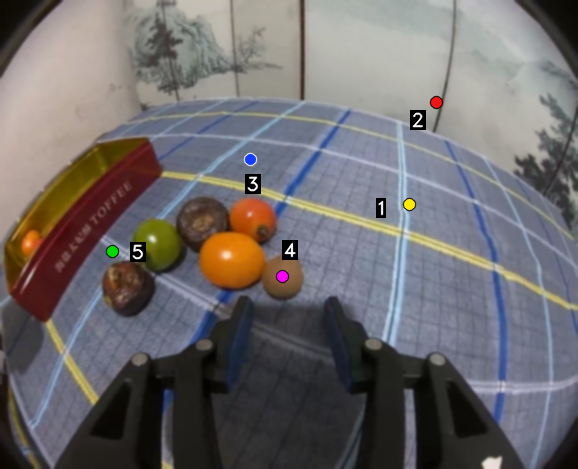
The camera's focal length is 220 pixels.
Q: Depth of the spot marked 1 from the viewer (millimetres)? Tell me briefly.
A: About 190 mm from the camera.
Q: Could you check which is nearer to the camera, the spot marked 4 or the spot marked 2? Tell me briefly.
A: Pretty sure it's the spot marked 4.
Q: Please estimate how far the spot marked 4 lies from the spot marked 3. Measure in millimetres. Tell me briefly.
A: About 174 mm.
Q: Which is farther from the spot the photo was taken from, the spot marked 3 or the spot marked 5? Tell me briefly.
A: The spot marked 3 is deeper.
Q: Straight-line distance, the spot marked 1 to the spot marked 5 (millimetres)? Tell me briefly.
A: I get 286 mm.
